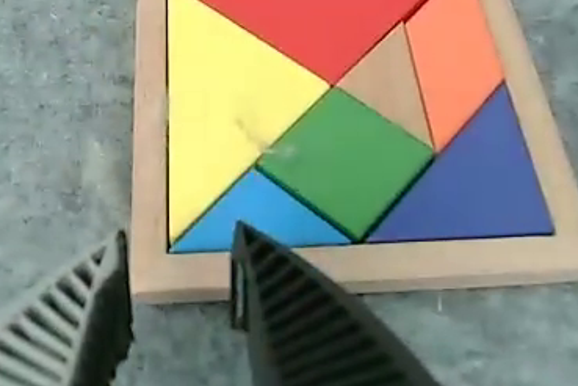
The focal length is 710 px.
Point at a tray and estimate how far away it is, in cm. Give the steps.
Location: (152, 110)
Endpoints: (134, 134), (548, 108)
Size in the image = sqrt((548 - 134)^2 + (134 - 108)^2) = 415 px
Physical size ≈ 12.1 cm
Distance = focal length * physical size / size in the image = 710 * 12.1 / 415 = 20.7 cm
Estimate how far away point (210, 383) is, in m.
0.18
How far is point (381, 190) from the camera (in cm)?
19.3
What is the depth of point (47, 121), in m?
0.22
